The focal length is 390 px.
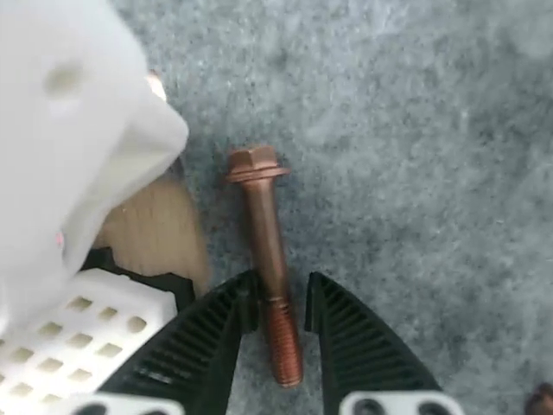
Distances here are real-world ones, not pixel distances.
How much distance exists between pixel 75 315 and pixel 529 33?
7.30 inches

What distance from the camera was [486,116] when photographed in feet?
0.478

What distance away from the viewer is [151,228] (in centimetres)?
14.0

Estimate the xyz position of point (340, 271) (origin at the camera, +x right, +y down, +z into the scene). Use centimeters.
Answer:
(2.1, 2.4, 14.8)

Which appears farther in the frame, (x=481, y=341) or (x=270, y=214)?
(x=481, y=341)

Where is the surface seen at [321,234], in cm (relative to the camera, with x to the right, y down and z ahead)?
(1.4, 1.0, 14.6)

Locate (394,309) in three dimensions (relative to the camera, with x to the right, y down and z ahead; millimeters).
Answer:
(42, 39, 151)

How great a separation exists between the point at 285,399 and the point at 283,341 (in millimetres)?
37

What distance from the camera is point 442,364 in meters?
0.155

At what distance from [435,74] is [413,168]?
0.114 feet

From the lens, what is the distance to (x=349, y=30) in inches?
5.51

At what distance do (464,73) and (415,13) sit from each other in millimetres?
28

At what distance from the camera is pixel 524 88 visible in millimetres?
146

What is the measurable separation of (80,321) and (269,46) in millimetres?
111

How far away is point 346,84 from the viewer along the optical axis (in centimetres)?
14.1

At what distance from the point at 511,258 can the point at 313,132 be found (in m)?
0.091

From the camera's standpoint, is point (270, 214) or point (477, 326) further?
point (477, 326)

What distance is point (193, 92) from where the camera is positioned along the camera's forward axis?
13.8 cm

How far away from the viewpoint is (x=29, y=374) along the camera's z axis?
12.2cm

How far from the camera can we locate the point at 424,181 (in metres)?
0.146
